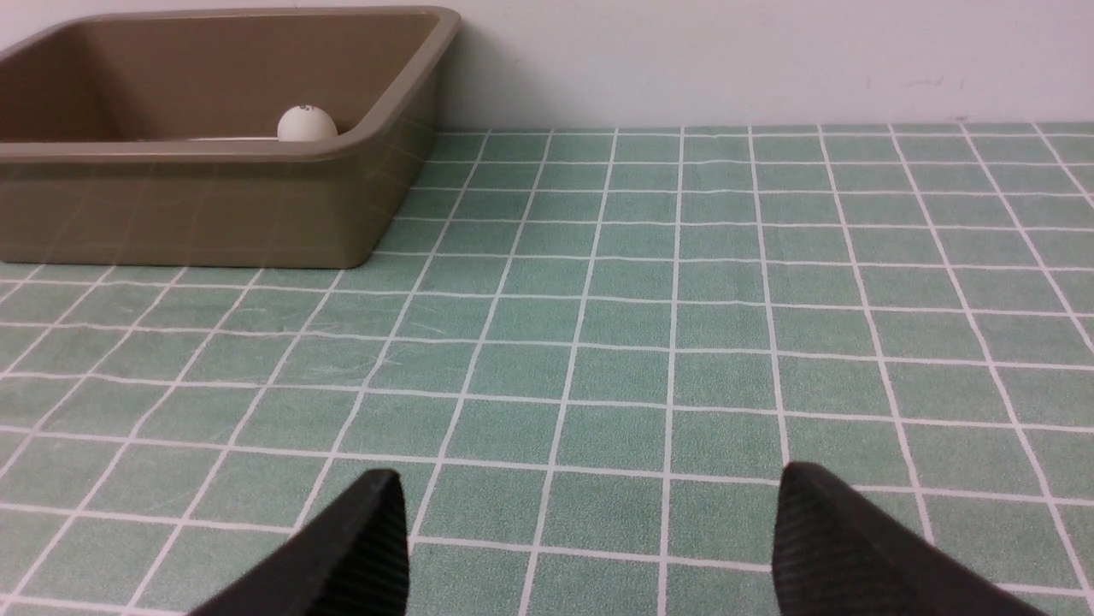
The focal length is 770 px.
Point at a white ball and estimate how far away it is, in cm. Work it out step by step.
Location: (305, 125)
Edges: (279, 123), (333, 123)
Span in the image = 333 − 279 = 54 px
Real span ≈ 3.7 cm
Distance = focal length × real span / span in the image = 770 × 3.7 / 54 = 52.8 cm
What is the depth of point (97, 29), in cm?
56.2
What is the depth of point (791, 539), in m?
0.109
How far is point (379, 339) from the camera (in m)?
0.400
